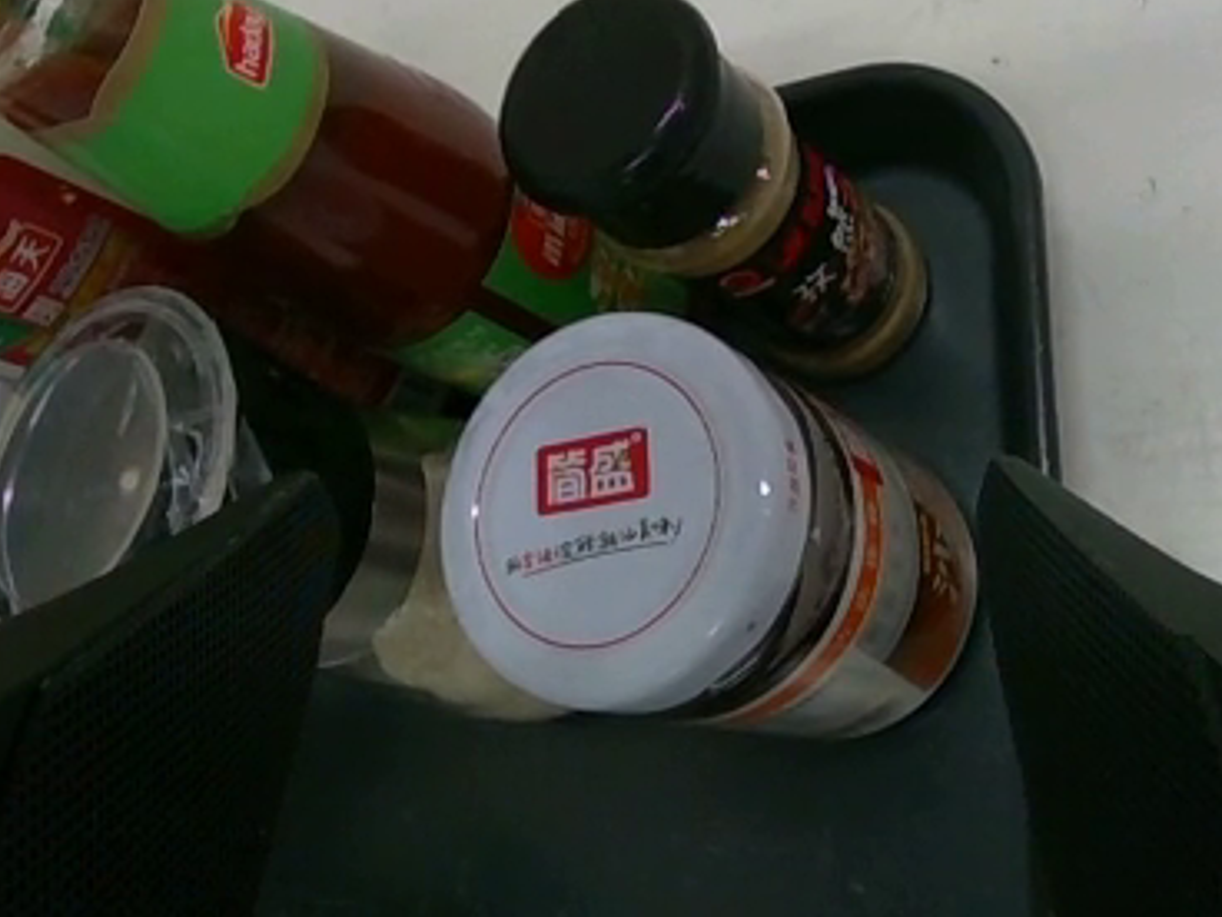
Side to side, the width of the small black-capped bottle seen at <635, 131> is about 0.036 metres.
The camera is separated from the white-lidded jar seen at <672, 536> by 0.191 metres.
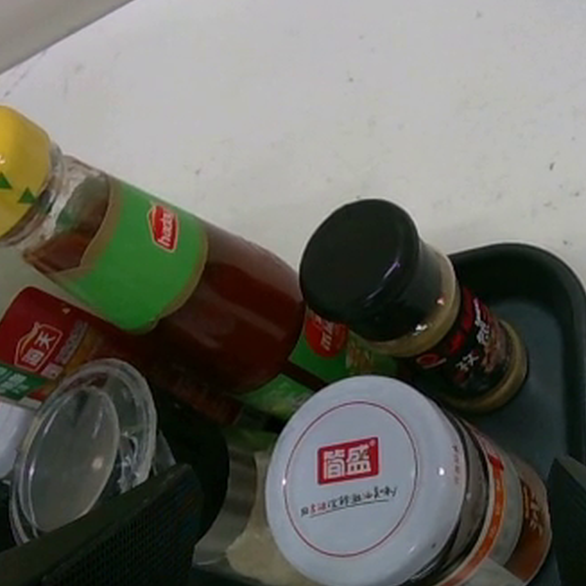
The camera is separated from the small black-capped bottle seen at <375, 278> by 0.206 metres.
